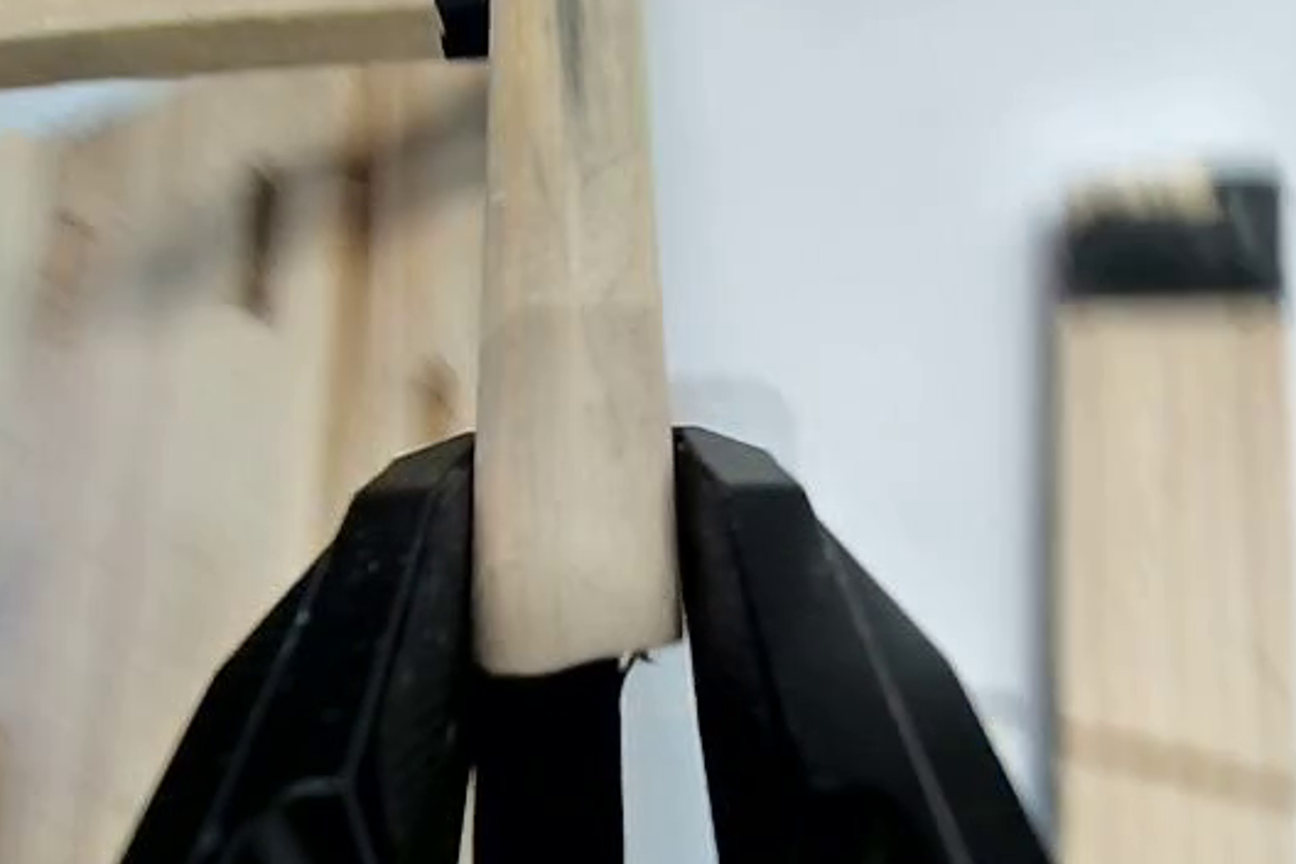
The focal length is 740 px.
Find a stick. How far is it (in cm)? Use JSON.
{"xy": [578, 578], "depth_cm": 8.1}
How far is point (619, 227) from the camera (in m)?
0.099
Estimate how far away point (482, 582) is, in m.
0.081
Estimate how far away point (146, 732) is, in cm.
16.1
